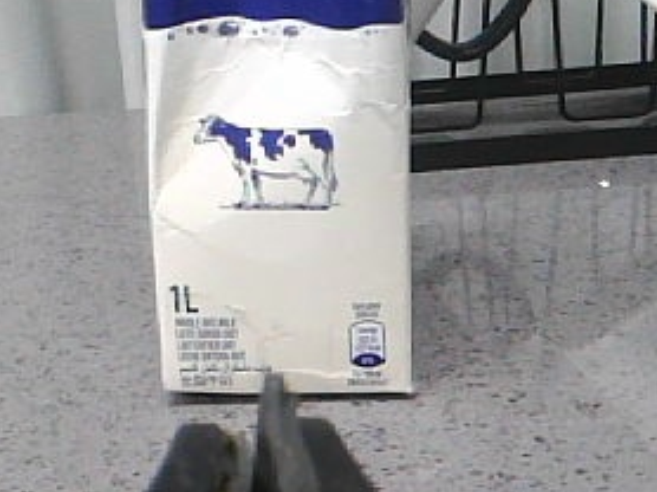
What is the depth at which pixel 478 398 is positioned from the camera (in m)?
0.35

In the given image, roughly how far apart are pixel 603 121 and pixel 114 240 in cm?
25.0

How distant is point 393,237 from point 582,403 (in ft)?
0.24

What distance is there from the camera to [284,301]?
0.33m

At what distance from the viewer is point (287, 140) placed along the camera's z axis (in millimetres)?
318

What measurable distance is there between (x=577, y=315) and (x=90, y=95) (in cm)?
41.9

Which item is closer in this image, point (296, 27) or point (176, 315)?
point (296, 27)

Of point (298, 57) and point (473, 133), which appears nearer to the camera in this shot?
point (298, 57)

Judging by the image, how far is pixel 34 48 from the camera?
708mm

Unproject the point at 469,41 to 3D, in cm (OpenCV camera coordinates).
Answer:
(6.6, -9.6, 55.4)

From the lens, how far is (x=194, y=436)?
0.10 meters

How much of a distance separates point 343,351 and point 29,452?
0.10 meters

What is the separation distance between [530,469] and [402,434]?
38 mm

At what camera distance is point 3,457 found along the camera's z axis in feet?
1.08

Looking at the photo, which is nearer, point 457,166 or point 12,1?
point 457,166

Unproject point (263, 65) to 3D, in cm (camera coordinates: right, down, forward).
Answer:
(-1.8, -4.9, 31.3)

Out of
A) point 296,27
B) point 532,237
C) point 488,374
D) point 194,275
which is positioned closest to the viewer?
point 296,27

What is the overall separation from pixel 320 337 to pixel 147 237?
0.583 ft

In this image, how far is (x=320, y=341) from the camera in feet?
1.11

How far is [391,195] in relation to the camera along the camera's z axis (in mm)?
322

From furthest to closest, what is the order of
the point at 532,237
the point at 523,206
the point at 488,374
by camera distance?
the point at 523,206, the point at 532,237, the point at 488,374

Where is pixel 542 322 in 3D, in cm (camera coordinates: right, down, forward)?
(7.1, 2.6, 39.7)

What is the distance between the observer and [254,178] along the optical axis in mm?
322
